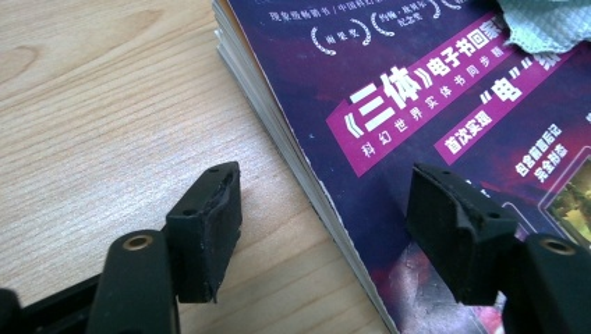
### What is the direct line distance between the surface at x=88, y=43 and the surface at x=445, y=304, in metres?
0.162

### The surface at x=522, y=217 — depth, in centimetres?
9.5

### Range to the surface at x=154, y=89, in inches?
4.7

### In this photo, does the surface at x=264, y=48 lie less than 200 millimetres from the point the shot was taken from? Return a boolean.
True

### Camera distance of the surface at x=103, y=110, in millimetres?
115

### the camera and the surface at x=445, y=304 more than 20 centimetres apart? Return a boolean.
False

